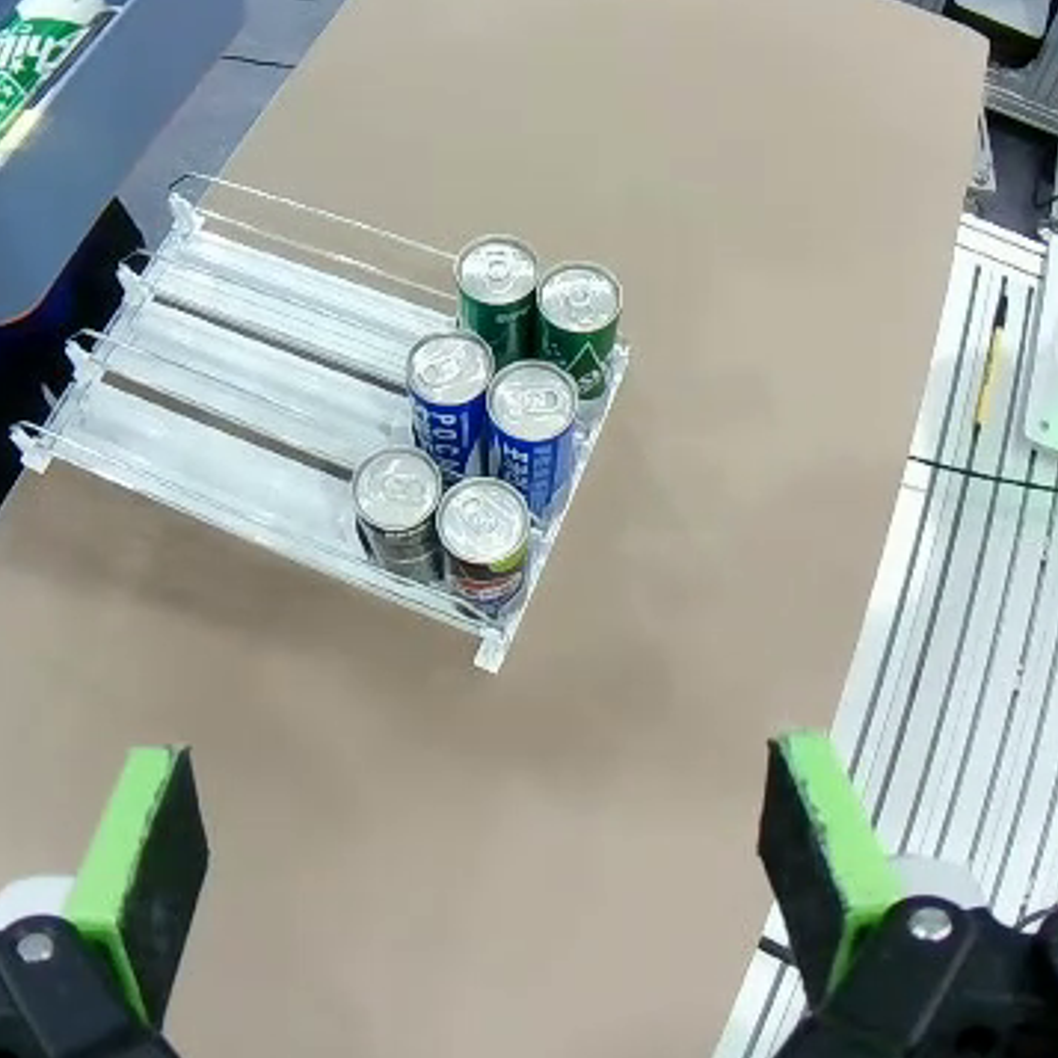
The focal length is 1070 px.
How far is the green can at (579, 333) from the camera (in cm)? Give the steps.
Actual span: about 4.4 cm
Edges: (540, 333), (614, 333)
Span in pixels = 614 - 540 = 74 px
Distance from the camera = focal length * actual span / span in pixels = 1070 * 4.4 / 74 = 63.6 cm
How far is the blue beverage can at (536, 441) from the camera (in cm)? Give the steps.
Actual span: about 4.5 cm
Edges: (493, 441), (573, 441)
Span in pixels = 573 - 493 = 80 px
Distance from the camera = focal length * actual span / span in pixels = 1070 * 4.5 / 80 = 60.2 cm
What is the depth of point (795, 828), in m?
0.130
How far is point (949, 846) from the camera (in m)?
0.736
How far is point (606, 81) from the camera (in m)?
0.900
